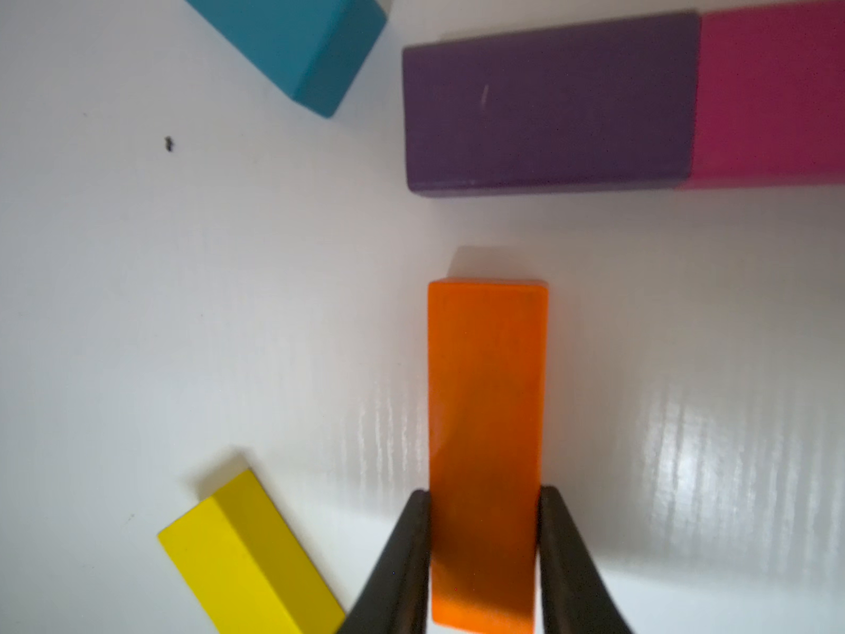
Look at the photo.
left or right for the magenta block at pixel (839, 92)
My answer: right.
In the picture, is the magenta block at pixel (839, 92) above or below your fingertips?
In the picture, the magenta block at pixel (839, 92) is above the fingertips.
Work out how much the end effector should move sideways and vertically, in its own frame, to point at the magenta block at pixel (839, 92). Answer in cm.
To center the magenta block at pixel (839, 92) on the tool axis, the gripper moves 6.7 cm to the right and 9.3 cm up.
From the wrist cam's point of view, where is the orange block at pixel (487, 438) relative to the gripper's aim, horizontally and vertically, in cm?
Move 0.2 cm to the right and 2.6 cm up to align with the orange block at pixel (487, 438).
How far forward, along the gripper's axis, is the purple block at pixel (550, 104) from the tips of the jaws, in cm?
Still 2.4 cm.
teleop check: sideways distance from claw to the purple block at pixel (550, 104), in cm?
Maybe 1.5 cm to the right.
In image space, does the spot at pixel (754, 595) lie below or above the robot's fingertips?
In the photo, the spot at pixel (754, 595) is below the robot's fingertips.
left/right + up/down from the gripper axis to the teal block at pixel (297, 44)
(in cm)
Move 4.4 cm to the left and 10.4 cm up.
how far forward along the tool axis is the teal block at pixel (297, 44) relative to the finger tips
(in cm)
4.1 cm.
